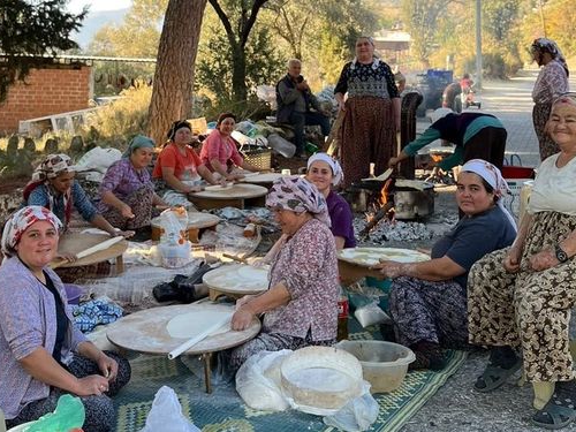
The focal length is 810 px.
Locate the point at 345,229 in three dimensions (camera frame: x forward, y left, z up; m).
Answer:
(5.48, -0.39, -0.09)

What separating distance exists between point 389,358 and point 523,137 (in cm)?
1342

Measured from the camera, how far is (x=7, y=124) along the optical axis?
1806 centimetres

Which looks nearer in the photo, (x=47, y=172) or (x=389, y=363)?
(x=389, y=363)

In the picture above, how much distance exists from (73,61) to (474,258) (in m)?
13.1

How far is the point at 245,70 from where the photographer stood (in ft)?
54.4

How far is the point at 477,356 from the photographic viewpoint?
183 inches

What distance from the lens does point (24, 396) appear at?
3.26 metres

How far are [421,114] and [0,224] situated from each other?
16558 millimetres

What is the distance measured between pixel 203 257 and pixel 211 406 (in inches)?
114

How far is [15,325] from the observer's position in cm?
313

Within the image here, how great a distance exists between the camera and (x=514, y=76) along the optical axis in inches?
1918

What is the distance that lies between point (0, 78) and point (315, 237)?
7585 millimetres

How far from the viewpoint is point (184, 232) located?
21.7ft

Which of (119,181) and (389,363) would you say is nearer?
(389,363)

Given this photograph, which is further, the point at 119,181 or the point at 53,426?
the point at 119,181

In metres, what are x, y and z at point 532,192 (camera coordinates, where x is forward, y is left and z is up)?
(4.03, -1.22, 0.11)

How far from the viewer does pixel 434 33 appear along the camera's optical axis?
71238mm

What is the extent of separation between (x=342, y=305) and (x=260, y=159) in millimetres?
6309

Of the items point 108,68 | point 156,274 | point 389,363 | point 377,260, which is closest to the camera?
point 389,363

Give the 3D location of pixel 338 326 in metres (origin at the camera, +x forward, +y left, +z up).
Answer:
(4.67, -0.29, -0.64)

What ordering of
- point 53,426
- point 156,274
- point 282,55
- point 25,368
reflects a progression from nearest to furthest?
point 53,426 → point 25,368 → point 156,274 → point 282,55

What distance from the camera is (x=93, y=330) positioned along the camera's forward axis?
4.74 meters
